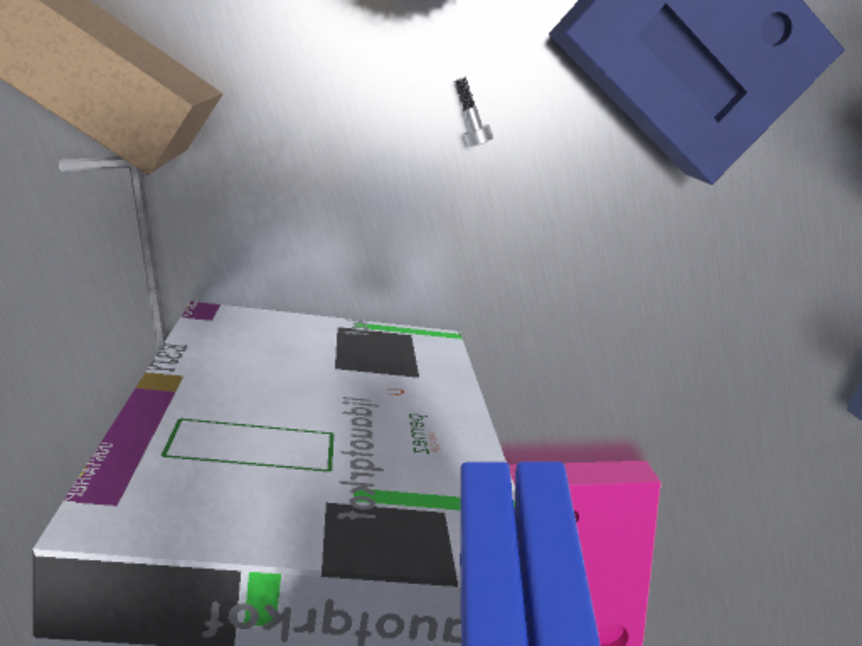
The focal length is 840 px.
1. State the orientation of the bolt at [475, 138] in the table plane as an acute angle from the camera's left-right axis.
71°
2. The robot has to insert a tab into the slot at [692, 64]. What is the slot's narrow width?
0.013 m
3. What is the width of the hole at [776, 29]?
0.010 m
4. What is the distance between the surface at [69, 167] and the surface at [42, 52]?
0.065 m
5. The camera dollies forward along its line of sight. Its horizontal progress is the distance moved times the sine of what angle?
19°
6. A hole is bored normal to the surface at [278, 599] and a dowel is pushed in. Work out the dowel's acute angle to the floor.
90°
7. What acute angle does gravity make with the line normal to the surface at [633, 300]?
0°
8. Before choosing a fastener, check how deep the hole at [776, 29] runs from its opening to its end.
0.005 m
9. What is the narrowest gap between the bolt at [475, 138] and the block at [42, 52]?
0.076 m
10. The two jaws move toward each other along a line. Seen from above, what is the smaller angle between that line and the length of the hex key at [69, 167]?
88°
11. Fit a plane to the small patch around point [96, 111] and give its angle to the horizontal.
0°
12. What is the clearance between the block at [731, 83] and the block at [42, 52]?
0.110 m
